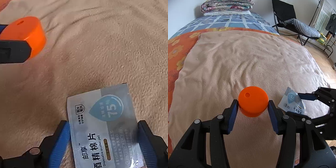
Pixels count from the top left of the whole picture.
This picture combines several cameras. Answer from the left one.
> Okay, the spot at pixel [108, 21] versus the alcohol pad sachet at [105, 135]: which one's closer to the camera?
alcohol pad sachet at [105, 135]
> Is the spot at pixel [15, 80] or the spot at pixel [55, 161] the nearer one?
spot at pixel [55, 161]
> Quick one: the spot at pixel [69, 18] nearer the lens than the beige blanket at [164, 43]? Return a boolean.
false
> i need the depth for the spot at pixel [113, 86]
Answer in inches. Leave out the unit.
5.0
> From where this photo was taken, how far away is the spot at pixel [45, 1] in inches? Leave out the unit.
8.7
